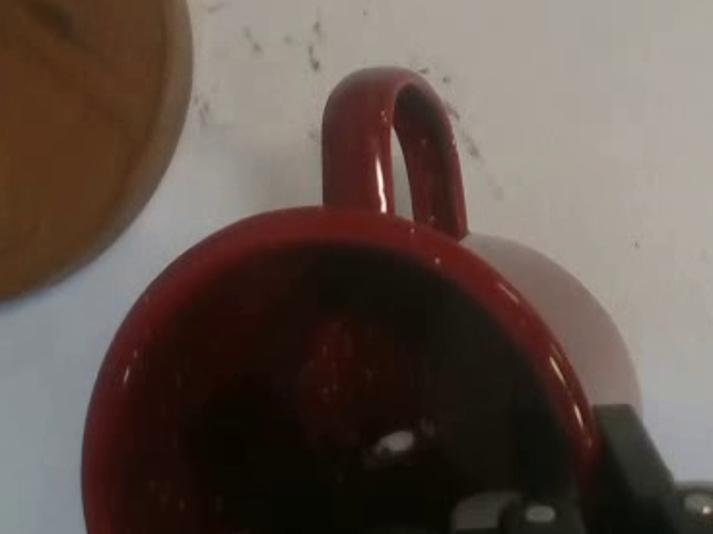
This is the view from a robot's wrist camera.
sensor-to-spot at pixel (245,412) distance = 22.7 cm
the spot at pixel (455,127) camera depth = 31.1 cm
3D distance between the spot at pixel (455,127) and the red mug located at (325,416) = 10.7 cm
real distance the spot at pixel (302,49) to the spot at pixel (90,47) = 5.9 cm
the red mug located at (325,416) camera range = 23.5 cm
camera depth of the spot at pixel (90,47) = 32.8 cm
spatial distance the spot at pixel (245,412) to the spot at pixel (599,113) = 13.2 cm
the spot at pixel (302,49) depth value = 32.4 cm
